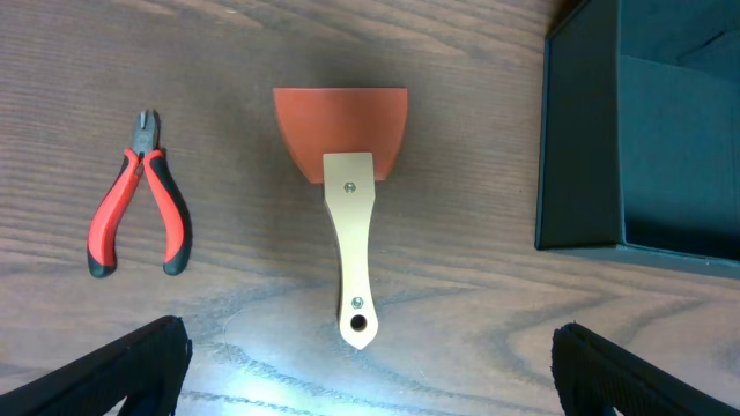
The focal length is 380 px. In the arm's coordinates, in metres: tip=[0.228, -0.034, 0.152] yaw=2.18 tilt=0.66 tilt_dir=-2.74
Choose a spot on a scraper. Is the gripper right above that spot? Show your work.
Scraper: at (346, 198)
Spot straight below the gripper: (332, 302)
Offset right in the image ≈ 0.005 m
Offset up in the image ≈ 0.068 m
Image right, in the arm's axes = (cos(yaw), sin(yaw)) = (cos(2.18), sin(2.18)) = (-0.572, 0.820)
Image up, in the arm's axes = (-sin(yaw), cos(yaw)) = (-0.820, -0.572)
Move = offset right × image right + offset up × image up = 0.005 × (-0.572, 0.820) + 0.068 × (-0.820, -0.572) = (-0.059, -0.035) m
New position = tip + move = (0.228, -0.034) + (-0.059, -0.035) = (0.169, -0.069) m
Length of the move = √((-0.059)² + (-0.035)²) = 0.069 m
Lined up (within 0.02 m)? 0.069 ≥ 0.02, so no
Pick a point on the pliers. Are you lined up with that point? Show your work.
Pliers: at (175, 213)
Spot straight below the gripper: (332, 302)
Offset right in the image ≈ -0.102 m
Offset up in the image ≈ 0.054 m
Image right, in the arm's axes = (cos(yaw), sin(yaw)) = (cos(2.18), sin(2.18)) = (-0.572, 0.820)
Image up, in the arm's axes = (-sin(yaw), cos(yaw)) = (-0.820, -0.572)
Move = offset right × image right + offset up × image up = -0.102 × (-0.572, 0.820) + 0.054 × (-0.820, -0.572) = (0.014, -0.115) m
New position = tip + move = (0.228, -0.034) + (0.014, -0.115) = (0.242, -0.149) m
Length of the move = √(0.014² + (-0.115)²) = 0.116 m
Lined up (within 0.02 m)? 0.116 ≥ 0.02, so no
